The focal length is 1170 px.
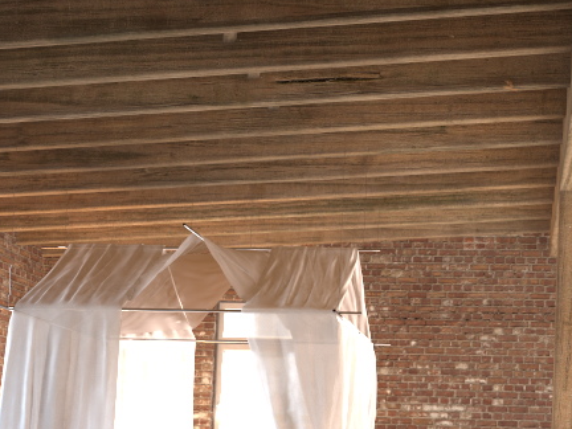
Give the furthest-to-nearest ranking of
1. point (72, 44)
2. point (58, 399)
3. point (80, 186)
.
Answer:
point (80, 186), point (58, 399), point (72, 44)

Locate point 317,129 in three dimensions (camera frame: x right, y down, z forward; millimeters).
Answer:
(201, -538, 7784)

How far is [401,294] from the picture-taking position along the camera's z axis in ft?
36.2

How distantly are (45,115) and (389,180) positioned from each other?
118 inches

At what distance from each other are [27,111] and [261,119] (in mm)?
1463

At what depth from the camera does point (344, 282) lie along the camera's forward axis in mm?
8000

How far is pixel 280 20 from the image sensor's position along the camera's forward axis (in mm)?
6080

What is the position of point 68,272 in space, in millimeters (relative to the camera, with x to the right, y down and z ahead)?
(-1533, 416, 8430)

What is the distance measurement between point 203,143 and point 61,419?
219cm

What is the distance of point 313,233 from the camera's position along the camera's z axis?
11285 millimetres

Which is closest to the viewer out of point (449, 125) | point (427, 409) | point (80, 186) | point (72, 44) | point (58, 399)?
point (72, 44)

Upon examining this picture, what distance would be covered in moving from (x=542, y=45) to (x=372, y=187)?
3.19 meters

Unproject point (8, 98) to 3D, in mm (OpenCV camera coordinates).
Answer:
(-1702, -684, 7582)

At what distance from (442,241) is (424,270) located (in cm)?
32

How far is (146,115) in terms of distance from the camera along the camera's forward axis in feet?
26.3

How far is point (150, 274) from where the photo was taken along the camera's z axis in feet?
27.2

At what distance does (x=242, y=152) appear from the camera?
27.8 feet

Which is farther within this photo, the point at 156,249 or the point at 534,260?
the point at 534,260

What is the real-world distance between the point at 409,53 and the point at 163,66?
4.49 feet

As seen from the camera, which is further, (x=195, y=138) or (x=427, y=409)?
(x=427, y=409)

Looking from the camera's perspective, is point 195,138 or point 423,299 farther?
point 423,299

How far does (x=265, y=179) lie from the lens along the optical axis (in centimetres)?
901

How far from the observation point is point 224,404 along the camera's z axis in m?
11.2
